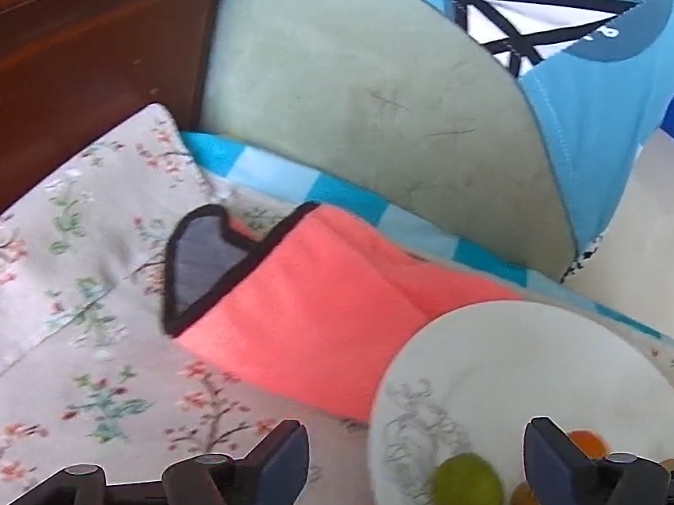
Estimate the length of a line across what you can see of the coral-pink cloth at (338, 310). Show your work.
Real size ≈ 8.3 cm
Opposite edges: (276, 244), (389, 363)
Size in the image = √((389 - 276)² + (363 - 244)²) = 164 px
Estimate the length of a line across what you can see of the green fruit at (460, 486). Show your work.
Real size ≈ 3.1 cm
Opposite edges: (429, 485), (502, 488)
Size in the image = √((502 - 429)² + (488 - 485)²) = 73 px
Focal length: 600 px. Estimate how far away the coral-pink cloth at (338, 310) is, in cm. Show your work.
Distance = focal length × real size / size in the image = 600 × 8.3 / 164 = 30.4 cm
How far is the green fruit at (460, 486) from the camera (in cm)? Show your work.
Distance = focal length × real size / size in the image = 600 × 3.1 / 73 = 25.5 cm
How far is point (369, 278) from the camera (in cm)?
31.8
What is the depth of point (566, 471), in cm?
10.0
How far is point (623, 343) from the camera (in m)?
0.351
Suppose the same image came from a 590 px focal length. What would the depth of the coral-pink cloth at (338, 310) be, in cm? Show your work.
Distance = focal length × real size / size in the image = 590 × 8.3 / 164 = 29.9 cm
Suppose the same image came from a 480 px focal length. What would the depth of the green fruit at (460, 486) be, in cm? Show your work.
Distance = focal length × real size / size in the image = 480 × 3.1 / 73 = 20.4 cm
